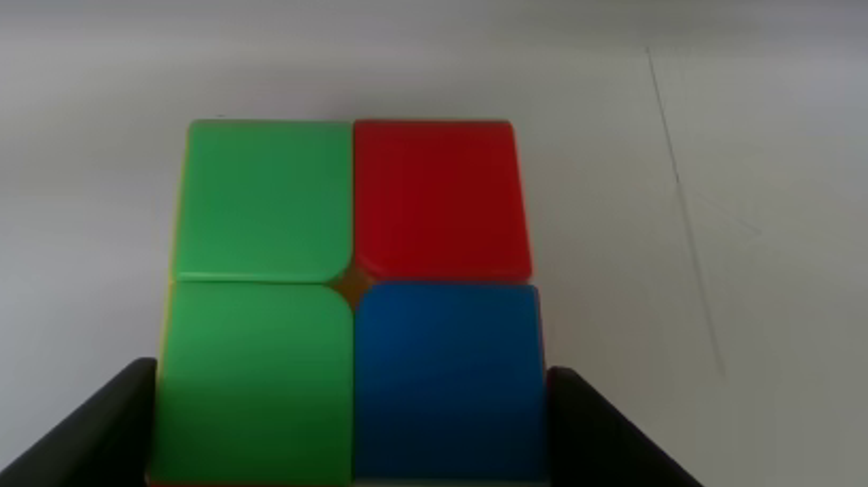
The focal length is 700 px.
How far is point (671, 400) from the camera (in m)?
0.154
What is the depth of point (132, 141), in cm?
17.3
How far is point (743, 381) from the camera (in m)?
0.158
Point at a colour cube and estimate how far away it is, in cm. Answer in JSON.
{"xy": [281, 371], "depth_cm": 9.6}
